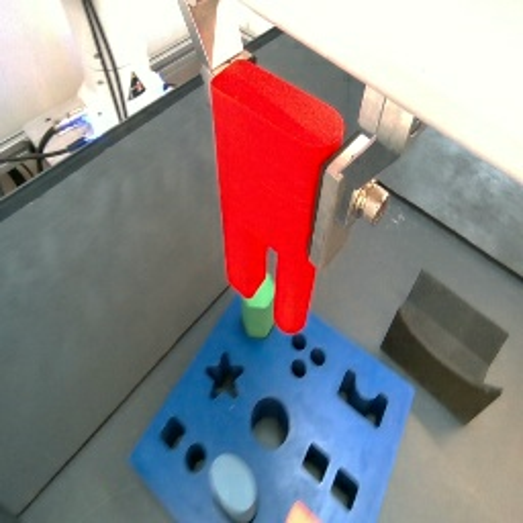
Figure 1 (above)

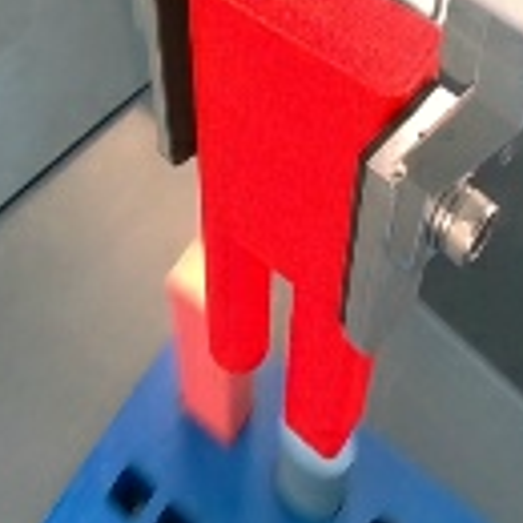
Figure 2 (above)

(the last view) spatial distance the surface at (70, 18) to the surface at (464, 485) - 443mm
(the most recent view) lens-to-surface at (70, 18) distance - 572mm
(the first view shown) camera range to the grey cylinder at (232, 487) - 272mm
